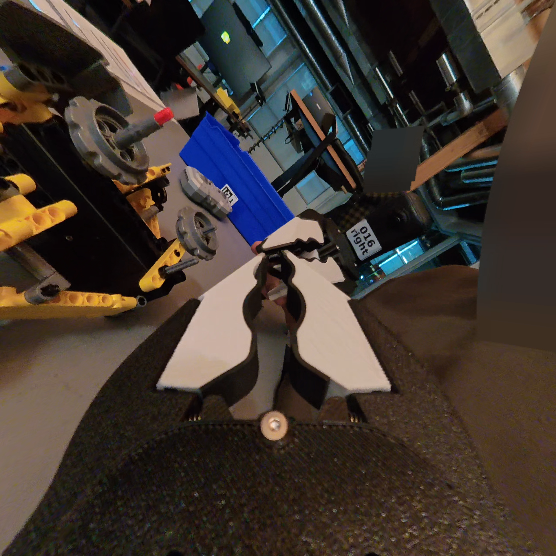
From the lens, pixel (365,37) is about 3.6 m away.
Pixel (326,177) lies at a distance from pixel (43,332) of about 2.4 m.
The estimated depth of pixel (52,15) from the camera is 0.4 m.
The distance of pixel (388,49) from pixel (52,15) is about 4.8 m.
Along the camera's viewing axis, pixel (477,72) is 2.0 m out.
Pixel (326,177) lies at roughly 2.3 m from the camera.
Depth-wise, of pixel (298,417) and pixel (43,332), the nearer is pixel (43,332).
